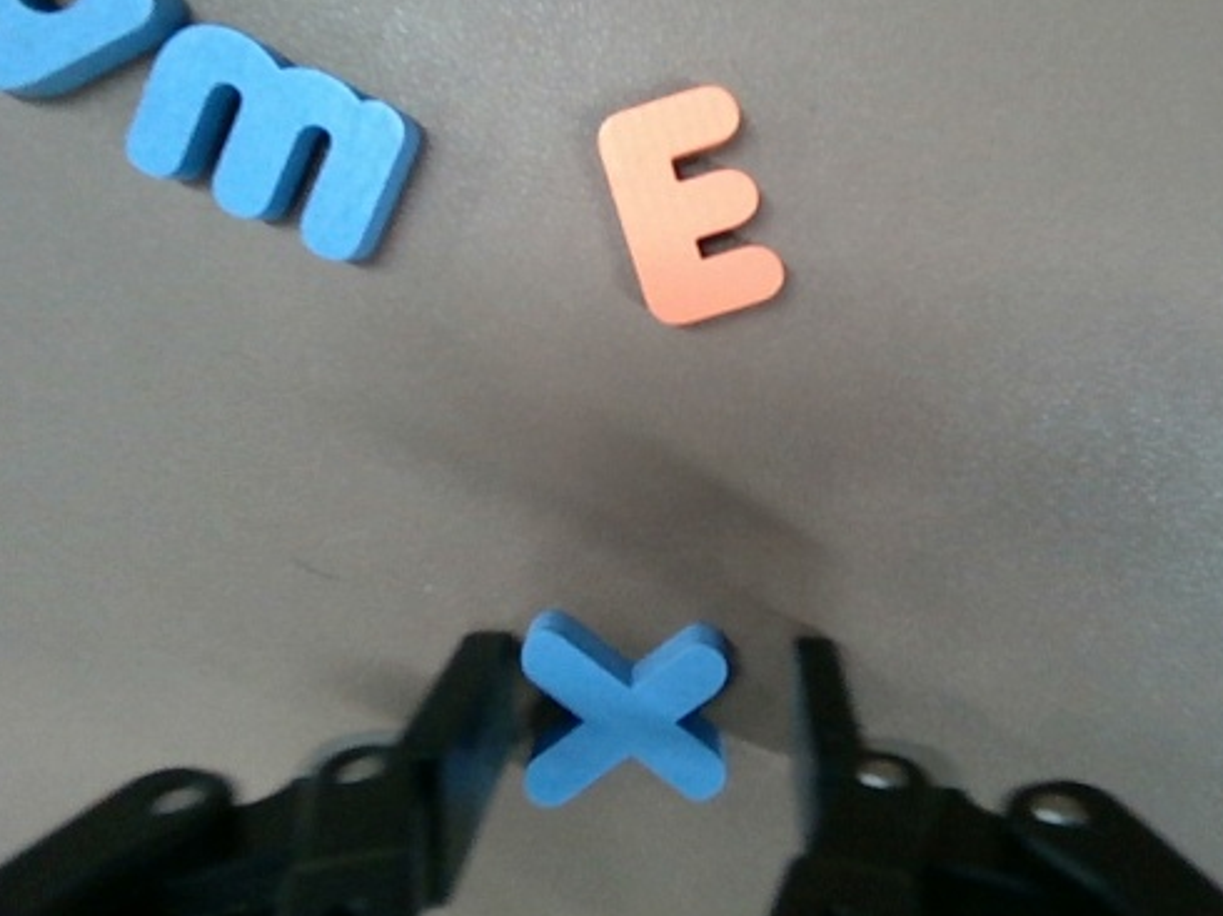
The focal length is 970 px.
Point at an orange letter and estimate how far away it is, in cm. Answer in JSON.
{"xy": [670, 213], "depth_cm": 13.8}
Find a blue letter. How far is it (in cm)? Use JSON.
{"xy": [220, 101], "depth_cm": 13.9}
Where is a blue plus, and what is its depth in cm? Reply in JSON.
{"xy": [637, 712], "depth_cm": 14.8}
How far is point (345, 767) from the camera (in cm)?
11.6
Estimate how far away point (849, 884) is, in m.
0.089
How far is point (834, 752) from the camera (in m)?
0.123
